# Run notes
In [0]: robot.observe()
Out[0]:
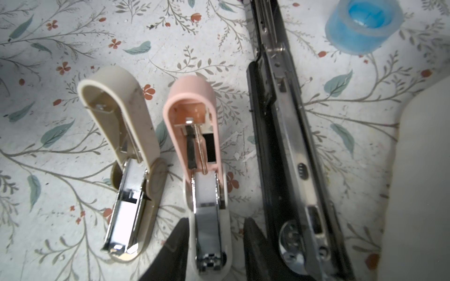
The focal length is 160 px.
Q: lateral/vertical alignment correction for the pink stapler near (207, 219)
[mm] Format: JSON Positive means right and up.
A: {"right_mm": -5, "up_mm": 3}
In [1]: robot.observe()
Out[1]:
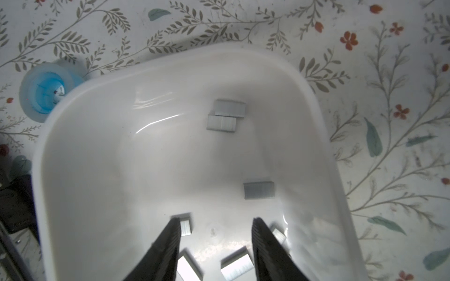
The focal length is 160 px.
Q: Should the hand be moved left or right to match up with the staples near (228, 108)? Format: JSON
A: {"estimate": "right"}
